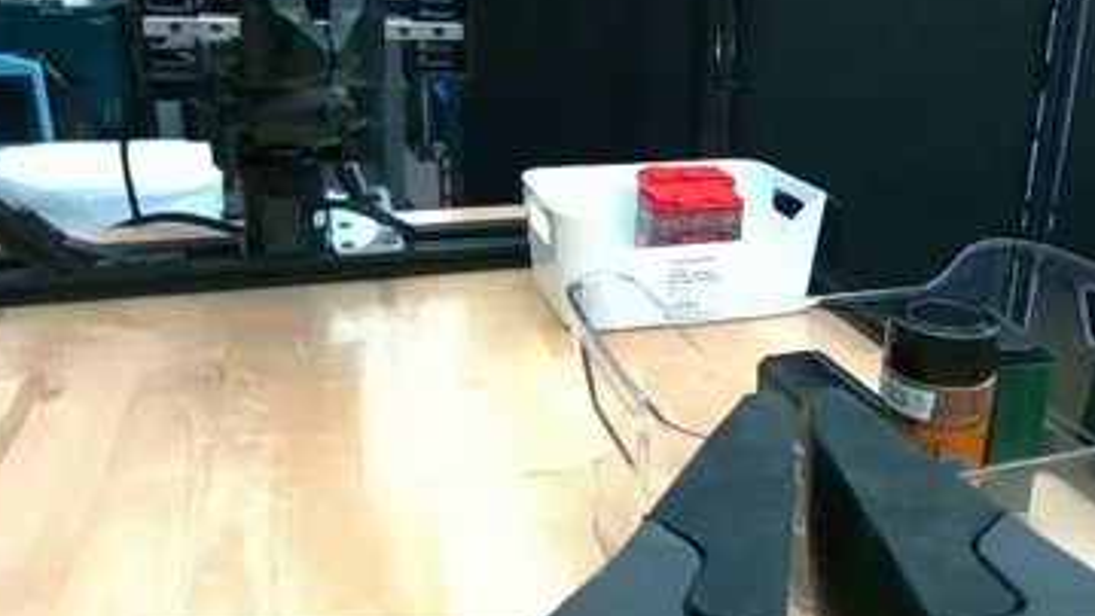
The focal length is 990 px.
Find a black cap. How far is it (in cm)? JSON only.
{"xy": [944, 330], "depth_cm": 37.9}
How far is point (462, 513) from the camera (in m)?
0.442
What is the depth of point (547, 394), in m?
0.561
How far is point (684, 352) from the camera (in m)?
0.632
